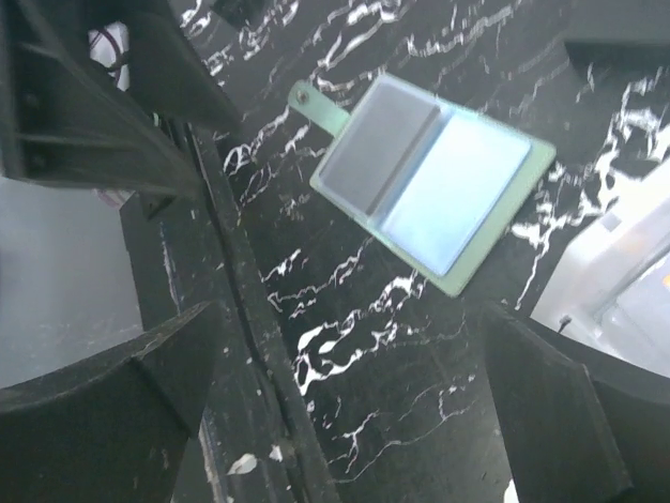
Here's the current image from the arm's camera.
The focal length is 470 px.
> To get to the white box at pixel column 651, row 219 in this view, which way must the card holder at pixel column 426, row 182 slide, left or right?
Right
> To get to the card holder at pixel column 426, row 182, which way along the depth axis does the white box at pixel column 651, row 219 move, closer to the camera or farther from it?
Farther
